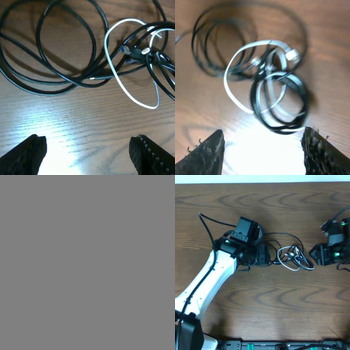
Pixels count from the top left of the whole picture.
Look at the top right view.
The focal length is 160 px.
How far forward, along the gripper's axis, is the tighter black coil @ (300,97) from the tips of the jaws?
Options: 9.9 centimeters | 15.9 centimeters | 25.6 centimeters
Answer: 15.9 centimeters
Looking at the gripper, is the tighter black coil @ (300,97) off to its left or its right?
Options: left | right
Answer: right
